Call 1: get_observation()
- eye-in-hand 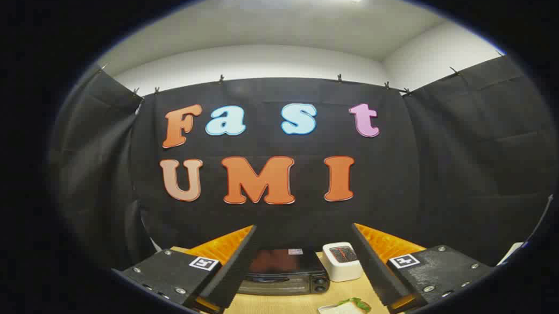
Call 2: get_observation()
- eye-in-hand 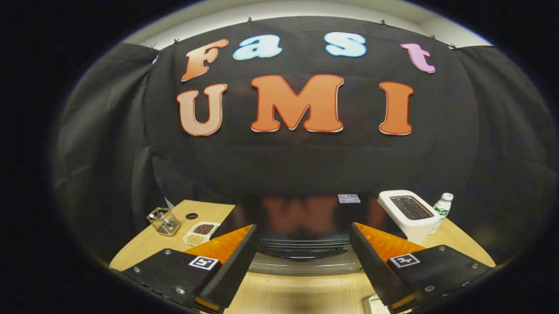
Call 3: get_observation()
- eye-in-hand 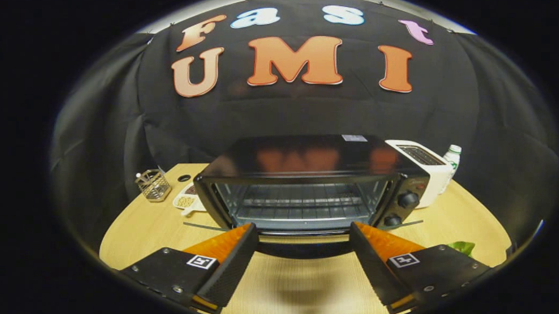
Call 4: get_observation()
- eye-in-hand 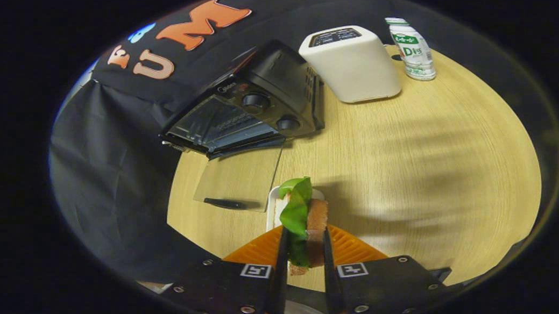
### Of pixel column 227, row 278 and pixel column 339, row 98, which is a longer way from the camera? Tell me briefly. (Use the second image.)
Farther: pixel column 339, row 98

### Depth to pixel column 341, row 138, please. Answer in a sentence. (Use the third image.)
I'd say 294 millimeters.

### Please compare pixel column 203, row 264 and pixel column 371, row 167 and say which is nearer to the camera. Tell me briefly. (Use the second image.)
Going with pixel column 203, row 264.

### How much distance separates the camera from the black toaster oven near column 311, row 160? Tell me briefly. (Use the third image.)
Looks like 211 millimeters.

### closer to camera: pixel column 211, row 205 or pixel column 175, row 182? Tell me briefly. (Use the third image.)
Looks like pixel column 211, row 205.

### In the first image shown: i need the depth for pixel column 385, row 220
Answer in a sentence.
Pixel column 385, row 220 sits about 730 millimeters away.

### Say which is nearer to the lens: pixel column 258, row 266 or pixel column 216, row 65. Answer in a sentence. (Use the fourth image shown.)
I'd say pixel column 258, row 266.

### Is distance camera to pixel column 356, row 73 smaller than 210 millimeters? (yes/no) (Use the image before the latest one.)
No.

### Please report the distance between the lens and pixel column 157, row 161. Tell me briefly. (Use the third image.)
Roughly 934 millimeters.

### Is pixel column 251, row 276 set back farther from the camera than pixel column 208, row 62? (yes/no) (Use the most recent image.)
No.

